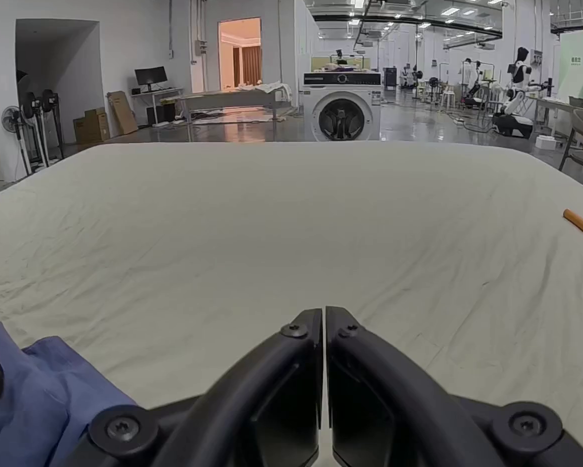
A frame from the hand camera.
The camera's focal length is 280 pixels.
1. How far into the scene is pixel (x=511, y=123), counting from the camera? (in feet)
about 11.1ft
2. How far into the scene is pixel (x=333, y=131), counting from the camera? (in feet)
about 6.9ft
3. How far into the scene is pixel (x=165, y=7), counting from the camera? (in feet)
about 16.1ft
